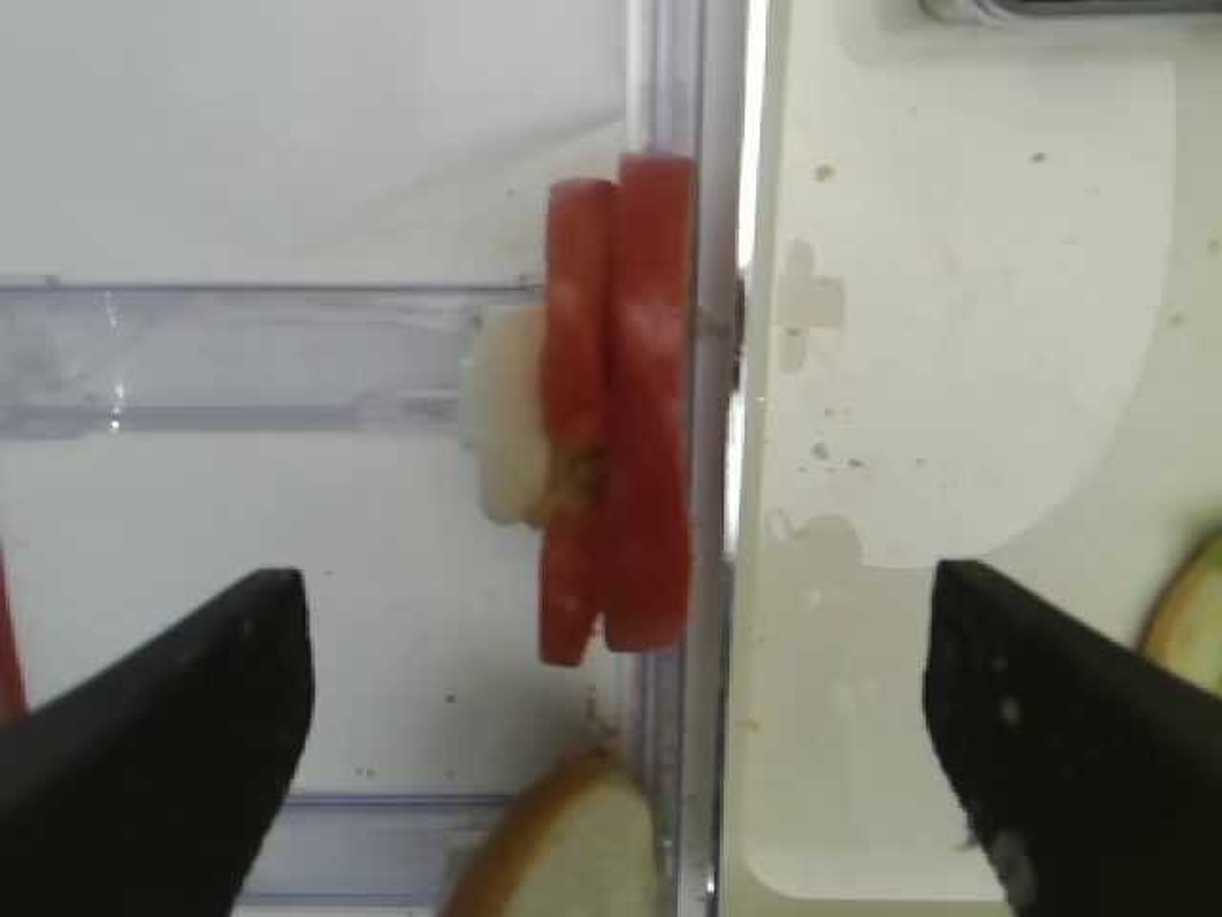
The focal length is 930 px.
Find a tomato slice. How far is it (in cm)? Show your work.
Location: (646, 530)
Edge pixels: (642, 651), (660, 154)
Size in the image = √((660 − 642)² + (651 − 154)²) = 497 px
Real size ≈ 8.7 cm
Distance = focal length × real size / size in the image = 930 × 8.7 / 497 = 16.3 cm
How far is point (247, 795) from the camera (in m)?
0.10
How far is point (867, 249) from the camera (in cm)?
20.7
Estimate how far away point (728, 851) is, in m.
0.25
